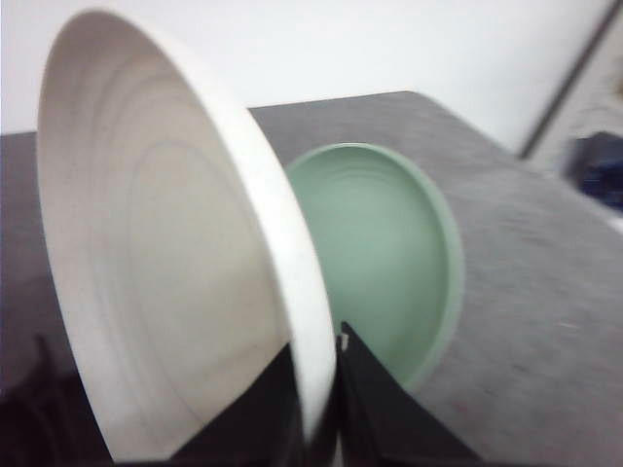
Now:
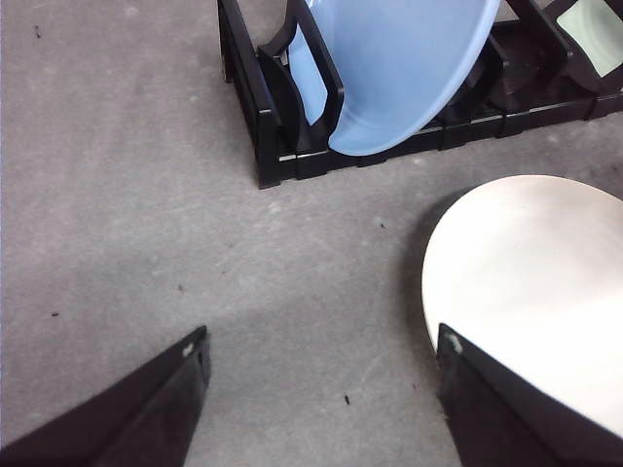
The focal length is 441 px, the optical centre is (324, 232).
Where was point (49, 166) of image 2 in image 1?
out of view
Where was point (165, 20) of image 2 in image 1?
out of view
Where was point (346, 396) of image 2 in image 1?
out of view
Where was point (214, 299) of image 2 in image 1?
out of view
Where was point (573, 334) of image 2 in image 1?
out of view
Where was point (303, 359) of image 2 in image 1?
out of view
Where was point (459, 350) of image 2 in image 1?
on the gripper
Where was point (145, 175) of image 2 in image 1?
out of view
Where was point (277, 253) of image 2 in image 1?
out of view
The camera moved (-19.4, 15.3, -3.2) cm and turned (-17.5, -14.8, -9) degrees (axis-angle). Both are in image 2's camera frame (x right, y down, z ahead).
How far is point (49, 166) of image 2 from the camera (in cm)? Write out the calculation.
Match in image 1: out of view, so can't triangulate
Depth by eye ≈ 31.7 cm
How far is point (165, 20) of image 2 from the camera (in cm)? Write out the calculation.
Match in image 1: out of view, so can't triangulate
Depth by eye ≈ 40.1 cm
